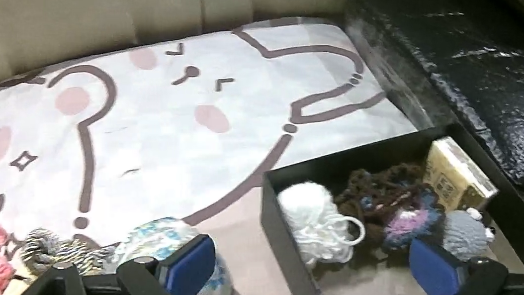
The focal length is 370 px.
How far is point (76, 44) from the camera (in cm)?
39.6
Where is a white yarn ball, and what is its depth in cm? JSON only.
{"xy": [319, 230], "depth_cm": 26.5}
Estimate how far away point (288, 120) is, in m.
0.395
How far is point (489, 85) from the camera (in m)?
0.360
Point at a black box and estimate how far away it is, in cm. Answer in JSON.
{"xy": [521, 228], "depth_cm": 28.8}
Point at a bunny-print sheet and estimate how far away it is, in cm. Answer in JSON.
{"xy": [96, 147], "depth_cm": 33.4}
